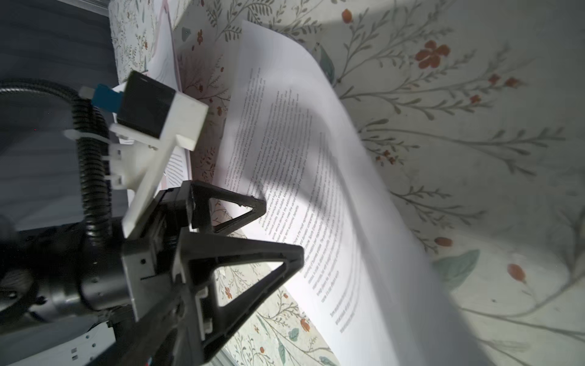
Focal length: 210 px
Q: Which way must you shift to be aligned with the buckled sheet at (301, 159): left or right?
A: Right
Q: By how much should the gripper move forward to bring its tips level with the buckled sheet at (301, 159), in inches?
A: Approximately 5 inches
